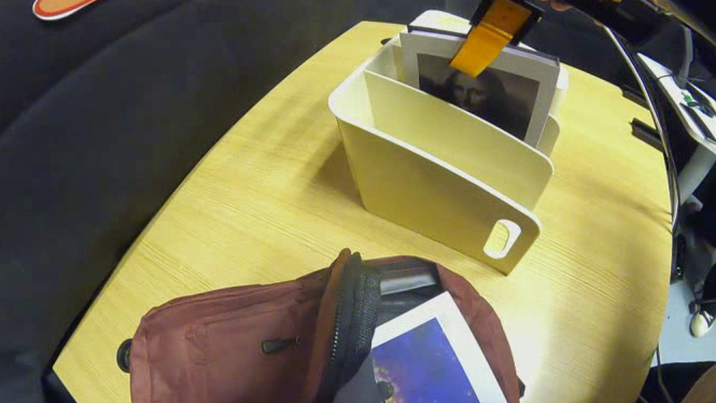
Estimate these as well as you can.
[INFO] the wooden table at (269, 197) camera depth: 50 centimetres.
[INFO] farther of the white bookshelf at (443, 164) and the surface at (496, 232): The surface at (496, 232).
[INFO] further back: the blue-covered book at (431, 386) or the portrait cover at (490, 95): The portrait cover.
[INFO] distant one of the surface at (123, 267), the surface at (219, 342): The surface at (123, 267).
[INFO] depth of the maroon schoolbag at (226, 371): 26 centimetres.
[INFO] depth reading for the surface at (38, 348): 29 centimetres.
